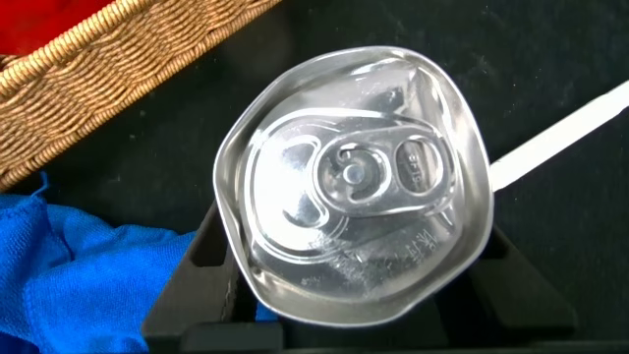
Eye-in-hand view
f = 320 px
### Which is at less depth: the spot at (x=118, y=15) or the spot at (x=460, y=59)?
That's the spot at (x=118, y=15).

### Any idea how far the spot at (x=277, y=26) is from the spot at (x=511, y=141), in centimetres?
Best guess: 18.2 centimetres.

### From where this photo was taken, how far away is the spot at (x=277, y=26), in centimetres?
Estimated at 23.2 centimetres.

